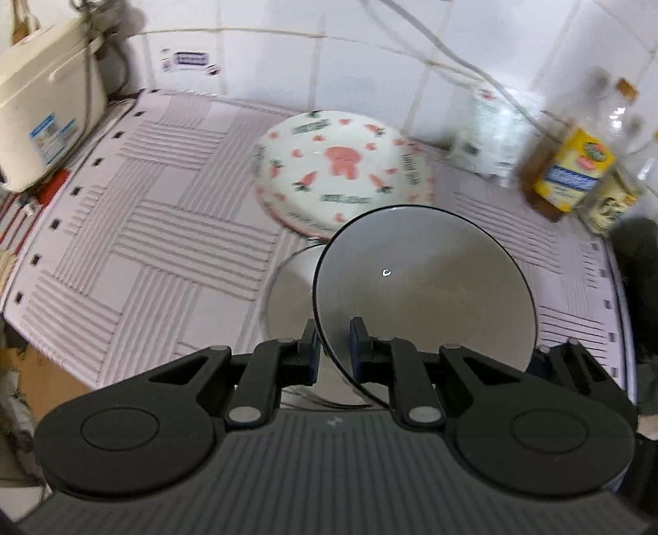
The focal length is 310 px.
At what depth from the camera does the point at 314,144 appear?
1.198 ft

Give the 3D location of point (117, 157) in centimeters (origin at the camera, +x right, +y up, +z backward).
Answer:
(-31.1, 14.5, -34.9)

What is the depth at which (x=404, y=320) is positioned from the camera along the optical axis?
161 millimetres

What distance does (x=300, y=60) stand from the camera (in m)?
0.377

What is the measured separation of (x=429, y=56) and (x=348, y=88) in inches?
5.11

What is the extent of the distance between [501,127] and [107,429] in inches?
18.15

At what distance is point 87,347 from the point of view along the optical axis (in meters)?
0.229

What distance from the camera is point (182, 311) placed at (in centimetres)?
26.9

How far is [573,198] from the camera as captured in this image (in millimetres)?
356

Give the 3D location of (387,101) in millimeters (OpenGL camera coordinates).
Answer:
(81, 230, -409)

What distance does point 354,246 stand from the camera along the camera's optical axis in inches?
6.24

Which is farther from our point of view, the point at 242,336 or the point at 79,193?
the point at 79,193

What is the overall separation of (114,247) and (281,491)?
1.140 ft

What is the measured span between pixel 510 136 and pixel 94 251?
1.802ft

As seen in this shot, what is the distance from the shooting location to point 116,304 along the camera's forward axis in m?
0.259

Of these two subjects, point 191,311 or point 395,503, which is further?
point 191,311

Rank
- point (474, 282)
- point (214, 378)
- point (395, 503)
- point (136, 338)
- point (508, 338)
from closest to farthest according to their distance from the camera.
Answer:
1. point (395, 503)
2. point (214, 378)
3. point (508, 338)
4. point (474, 282)
5. point (136, 338)
